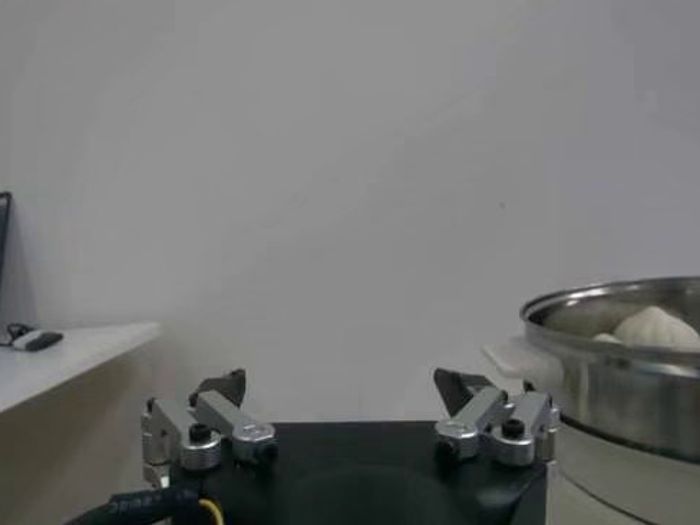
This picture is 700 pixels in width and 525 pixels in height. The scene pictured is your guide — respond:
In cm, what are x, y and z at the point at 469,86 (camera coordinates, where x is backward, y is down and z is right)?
(-68.2, -24.9, 16.8)

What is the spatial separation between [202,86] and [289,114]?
14.2 centimetres

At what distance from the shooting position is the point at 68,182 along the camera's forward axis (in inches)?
28.94

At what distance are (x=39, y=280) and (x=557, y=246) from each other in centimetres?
81.9

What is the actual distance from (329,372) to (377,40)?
0.497m

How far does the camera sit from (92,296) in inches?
29.35

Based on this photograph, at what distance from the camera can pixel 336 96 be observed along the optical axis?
696 mm

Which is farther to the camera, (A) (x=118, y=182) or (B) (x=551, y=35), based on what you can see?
(A) (x=118, y=182)

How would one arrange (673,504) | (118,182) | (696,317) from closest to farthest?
(673,504)
(696,317)
(118,182)

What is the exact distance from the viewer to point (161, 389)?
2.464ft

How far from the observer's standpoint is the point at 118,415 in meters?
0.760

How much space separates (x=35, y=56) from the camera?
72.3cm

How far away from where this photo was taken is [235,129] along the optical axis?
27.94 inches

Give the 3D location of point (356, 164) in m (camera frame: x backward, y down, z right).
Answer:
(-0.701, -0.145, 0.008)

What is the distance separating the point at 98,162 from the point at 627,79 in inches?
31.08

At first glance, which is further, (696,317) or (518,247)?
(518,247)

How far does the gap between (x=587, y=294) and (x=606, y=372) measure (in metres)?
0.215

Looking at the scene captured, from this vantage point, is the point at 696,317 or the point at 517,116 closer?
the point at 696,317

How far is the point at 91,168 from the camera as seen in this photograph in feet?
2.397

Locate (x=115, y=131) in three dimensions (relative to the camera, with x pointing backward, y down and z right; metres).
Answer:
(-0.723, -0.208, -0.374)

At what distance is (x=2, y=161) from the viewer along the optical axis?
0.740 m

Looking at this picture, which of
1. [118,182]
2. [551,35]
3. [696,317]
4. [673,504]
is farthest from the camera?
[118,182]

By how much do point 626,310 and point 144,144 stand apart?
2.285 ft
